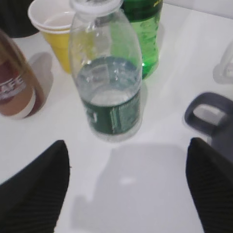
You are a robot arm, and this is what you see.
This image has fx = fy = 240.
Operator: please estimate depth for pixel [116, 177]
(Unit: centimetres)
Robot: Somewhere near 23.5 cm.
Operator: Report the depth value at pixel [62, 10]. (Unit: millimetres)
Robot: The camera is 302 mm from pixel [62, 10].
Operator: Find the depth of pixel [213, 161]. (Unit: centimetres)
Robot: Around 9.1 cm.
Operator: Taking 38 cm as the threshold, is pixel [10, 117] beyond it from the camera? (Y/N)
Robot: N.
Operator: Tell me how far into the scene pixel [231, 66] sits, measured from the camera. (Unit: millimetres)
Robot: Close to 283 mm.
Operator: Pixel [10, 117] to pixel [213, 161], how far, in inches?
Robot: Approximately 9.6 in.
